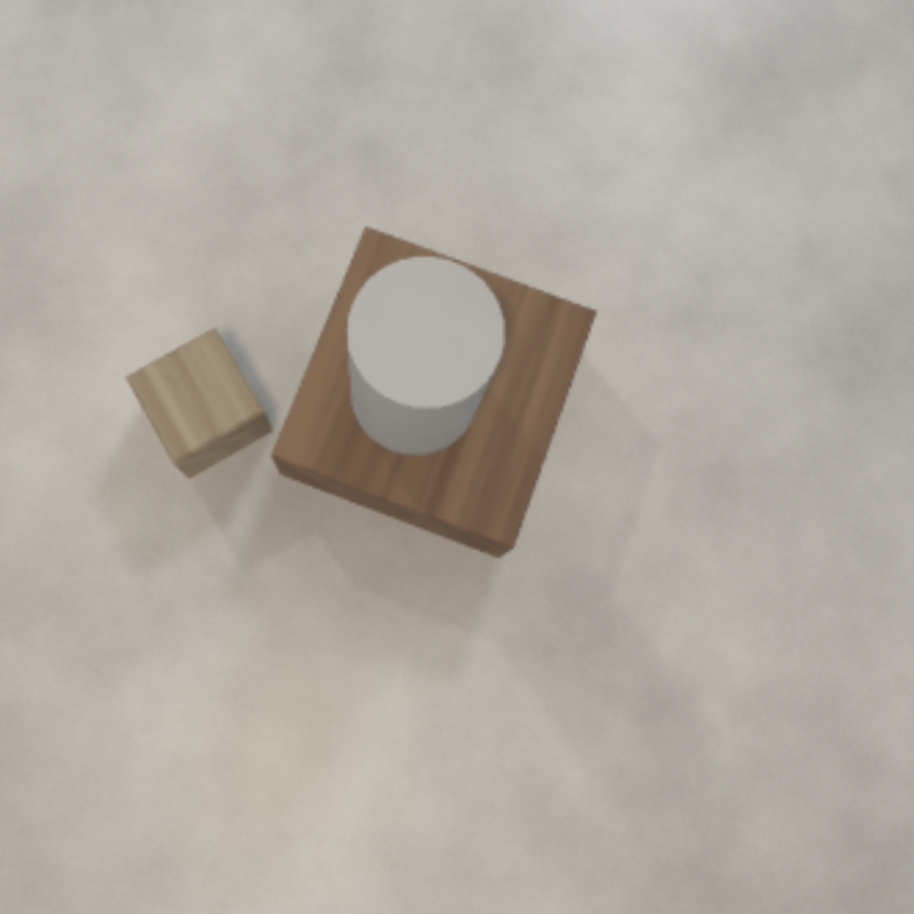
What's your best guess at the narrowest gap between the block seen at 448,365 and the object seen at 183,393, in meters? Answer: 0.007
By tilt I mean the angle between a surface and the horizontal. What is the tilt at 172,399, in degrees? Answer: 0
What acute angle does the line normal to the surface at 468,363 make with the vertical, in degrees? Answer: 0
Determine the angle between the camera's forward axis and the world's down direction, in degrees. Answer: 11
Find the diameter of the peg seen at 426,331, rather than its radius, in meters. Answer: 0.037
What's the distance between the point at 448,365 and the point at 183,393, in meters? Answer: 0.101
